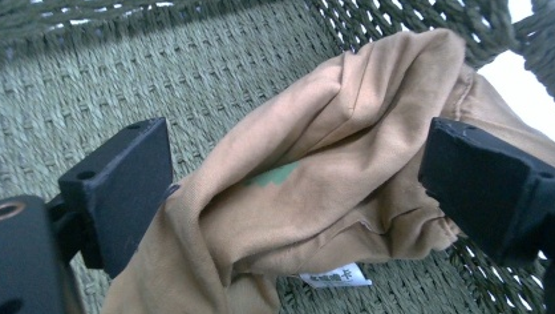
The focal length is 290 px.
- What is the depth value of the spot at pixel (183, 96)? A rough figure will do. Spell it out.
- one hundred eighty-eight millimetres
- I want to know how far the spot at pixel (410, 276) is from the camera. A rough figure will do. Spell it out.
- one hundred sixty-nine millimetres
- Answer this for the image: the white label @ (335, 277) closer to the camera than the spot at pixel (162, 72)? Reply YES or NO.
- YES
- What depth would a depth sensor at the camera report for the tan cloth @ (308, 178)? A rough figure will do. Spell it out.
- one hundred sixteen millimetres
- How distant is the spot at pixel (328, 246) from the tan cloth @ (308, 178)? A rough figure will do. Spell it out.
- twenty-nine millimetres
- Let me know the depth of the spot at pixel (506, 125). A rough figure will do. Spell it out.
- one hundred millimetres
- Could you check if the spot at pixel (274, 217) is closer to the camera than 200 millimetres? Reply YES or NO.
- YES
